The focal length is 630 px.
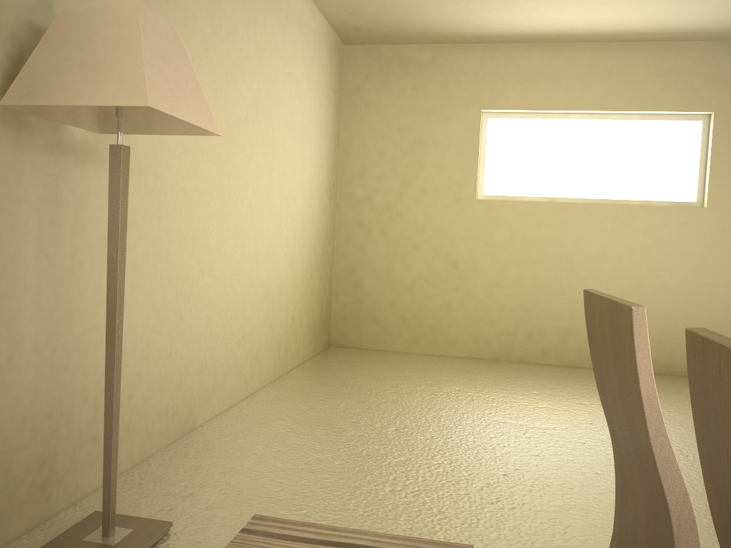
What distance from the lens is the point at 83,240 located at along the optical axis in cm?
244

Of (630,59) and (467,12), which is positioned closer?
(467,12)

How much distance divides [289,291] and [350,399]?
1.10 meters

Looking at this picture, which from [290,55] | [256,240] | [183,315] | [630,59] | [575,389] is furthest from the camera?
[630,59]

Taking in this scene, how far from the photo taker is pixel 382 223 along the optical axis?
623 cm

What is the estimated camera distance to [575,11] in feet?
16.6

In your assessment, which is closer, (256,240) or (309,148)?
(256,240)

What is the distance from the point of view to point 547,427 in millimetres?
3876

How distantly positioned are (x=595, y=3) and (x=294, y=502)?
431 centimetres

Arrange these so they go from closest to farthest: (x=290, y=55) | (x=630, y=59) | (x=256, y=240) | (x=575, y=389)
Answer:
(x=256, y=240) < (x=290, y=55) < (x=575, y=389) < (x=630, y=59)

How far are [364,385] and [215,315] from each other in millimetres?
1517

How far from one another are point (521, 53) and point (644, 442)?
5603 millimetres

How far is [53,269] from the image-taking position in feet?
7.47

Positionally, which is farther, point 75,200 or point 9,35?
point 75,200

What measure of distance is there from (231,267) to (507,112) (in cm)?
343

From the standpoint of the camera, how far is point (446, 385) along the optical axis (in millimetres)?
4893

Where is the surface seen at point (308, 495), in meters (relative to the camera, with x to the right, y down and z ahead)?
(-0.24, 0.94, 2.67)

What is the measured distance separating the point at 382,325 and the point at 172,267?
338 cm

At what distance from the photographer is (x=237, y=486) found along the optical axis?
108 inches

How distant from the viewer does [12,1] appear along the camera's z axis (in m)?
2.02

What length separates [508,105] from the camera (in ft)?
19.5

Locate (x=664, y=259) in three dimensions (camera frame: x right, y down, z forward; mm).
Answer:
(2712, -133, 5733)

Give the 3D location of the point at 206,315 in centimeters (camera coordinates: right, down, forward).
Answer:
(-89, 23, 354)
